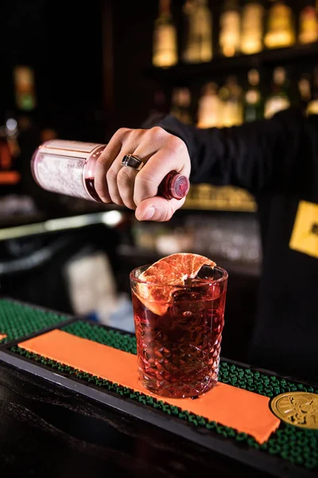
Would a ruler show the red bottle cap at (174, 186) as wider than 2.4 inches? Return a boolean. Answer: false
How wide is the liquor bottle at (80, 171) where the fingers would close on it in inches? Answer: 2.9 inches, roughly.
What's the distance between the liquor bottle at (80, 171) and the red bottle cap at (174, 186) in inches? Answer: They're about 6.3 inches apart.
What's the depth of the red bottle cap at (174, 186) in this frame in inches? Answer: Maybe 31.2 inches.
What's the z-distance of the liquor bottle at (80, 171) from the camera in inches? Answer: The depth is 35.1 inches.
